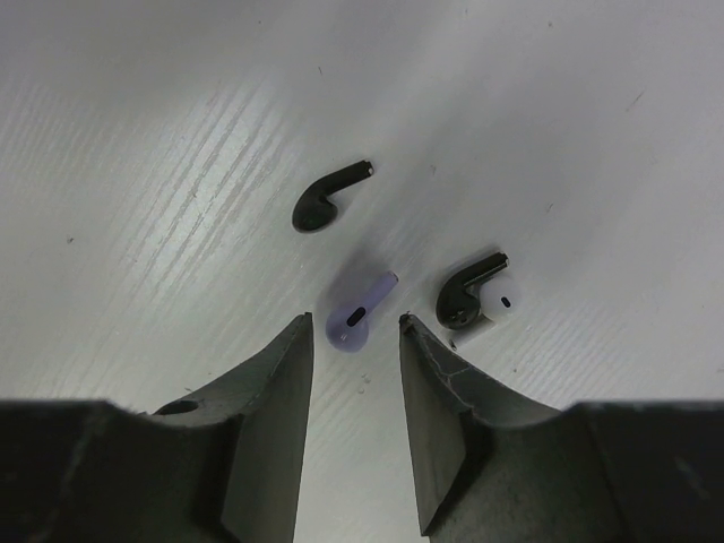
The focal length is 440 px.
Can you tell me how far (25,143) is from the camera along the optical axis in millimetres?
143

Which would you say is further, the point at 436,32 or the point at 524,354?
the point at 524,354

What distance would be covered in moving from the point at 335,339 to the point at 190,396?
78mm

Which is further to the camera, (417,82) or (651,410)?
(417,82)

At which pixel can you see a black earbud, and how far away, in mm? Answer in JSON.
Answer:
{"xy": [326, 200], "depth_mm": 146}

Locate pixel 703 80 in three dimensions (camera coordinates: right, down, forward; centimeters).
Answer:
(11.2, -6.3, 14.4)

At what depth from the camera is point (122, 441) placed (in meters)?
0.035

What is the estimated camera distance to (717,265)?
0.527ft

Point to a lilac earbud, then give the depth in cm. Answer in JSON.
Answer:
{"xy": [356, 313], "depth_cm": 15.0}

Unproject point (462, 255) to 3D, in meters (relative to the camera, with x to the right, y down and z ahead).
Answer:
(0.036, -0.006, 0.157)

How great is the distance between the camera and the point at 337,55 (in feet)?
0.457

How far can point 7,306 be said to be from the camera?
0.157 m

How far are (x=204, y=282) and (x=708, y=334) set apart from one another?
0.625 ft

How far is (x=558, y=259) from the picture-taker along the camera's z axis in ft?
0.520

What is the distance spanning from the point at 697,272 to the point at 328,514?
0.173 meters

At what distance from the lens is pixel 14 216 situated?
14.9cm

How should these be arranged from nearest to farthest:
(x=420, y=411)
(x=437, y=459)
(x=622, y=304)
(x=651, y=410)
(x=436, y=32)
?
(x=651, y=410) < (x=437, y=459) < (x=420, y=411) < (x=436, y=32) < (x=622, y=304)

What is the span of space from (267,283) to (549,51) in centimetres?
12.1

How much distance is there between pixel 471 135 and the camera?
0.481 ft
